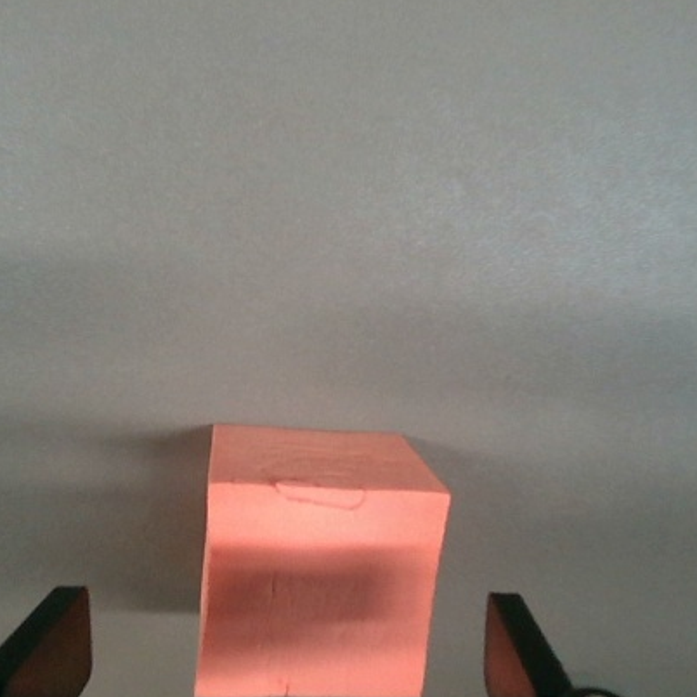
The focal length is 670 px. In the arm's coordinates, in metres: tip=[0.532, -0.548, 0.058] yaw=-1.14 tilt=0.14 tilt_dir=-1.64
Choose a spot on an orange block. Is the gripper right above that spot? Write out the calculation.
Orange block: at (323, 521)
Spot straight below the gripper: (287, 619)
Offset right in the image ≈ 0.010 m
Offset up in the image ≈ 0.026 m
Image right, in the arm's axes = (cos(yaw), sin(yaw)) = (cos(-1.14), sin(-1.14)) = (0.418, -0.909)
Image up, in the arm's axes = (-sin(yaw), cos(yaw)) = (0.909, 0.418)
Move = offset right * image right + offset up * image up = 0.010 * (0.418, -0.909) + 0.026 * (0.909, 0.418) = (0.028, 0.002) m
Target = tip + move = (0.532, -0.548) + (0.028, 0.002) = (0.560, -0.546) m
Length of the move = sqrt(0.028^2 + 0.002^2) = 0.028 m
Lined up (within 0.02 m)? 0.028 >= 0.02, so no
